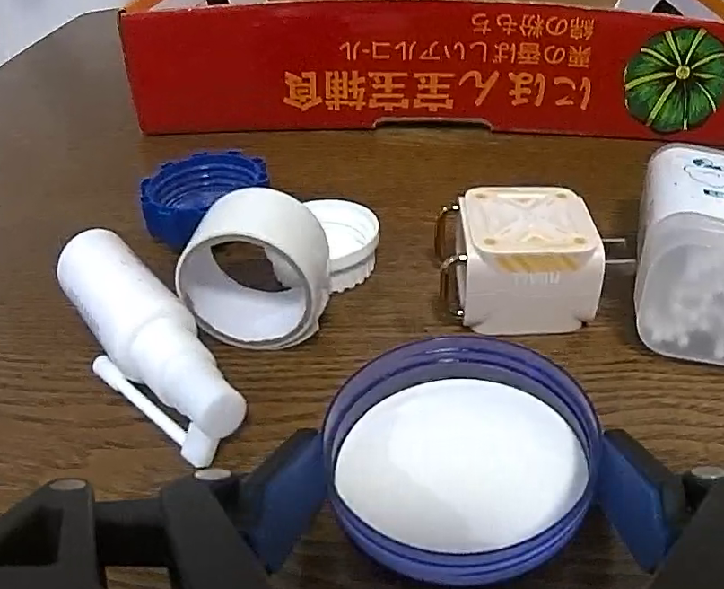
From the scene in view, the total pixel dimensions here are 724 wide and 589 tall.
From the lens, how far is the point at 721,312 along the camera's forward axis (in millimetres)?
177

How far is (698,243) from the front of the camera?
17.4 cm

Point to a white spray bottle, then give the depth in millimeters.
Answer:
(143, 312), 189 millimeters

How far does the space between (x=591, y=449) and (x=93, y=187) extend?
0.267 metres

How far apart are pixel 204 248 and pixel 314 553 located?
0.303 feet

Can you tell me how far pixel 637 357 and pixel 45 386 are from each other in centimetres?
19.3

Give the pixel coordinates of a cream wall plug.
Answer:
(525, 264)

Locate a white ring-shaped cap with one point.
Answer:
(253, 268)

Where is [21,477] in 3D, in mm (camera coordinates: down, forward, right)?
(53, 175, -103)

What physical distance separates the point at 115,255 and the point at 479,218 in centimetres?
11.9

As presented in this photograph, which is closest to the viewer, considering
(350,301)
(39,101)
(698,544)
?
(698,544)

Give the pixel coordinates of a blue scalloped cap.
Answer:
(195, 196)

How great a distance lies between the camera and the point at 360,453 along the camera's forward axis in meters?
0.156

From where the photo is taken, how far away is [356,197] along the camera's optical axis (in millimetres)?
288

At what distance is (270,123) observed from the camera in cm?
34.1

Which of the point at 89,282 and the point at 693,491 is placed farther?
the point at 89,282

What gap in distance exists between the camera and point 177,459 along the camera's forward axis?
7.06 inches

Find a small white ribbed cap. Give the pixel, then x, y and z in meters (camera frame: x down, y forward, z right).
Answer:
(345, 237), at (-0.020, 0.231, -0.006)

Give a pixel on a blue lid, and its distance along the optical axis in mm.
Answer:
(457, 461), 151 mm

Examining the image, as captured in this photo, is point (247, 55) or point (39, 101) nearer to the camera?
point (247, 55)

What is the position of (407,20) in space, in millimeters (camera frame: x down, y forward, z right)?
(-129, 297, 19)

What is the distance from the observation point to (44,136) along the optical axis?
374mm

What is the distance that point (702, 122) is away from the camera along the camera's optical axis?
31.0 centimetres
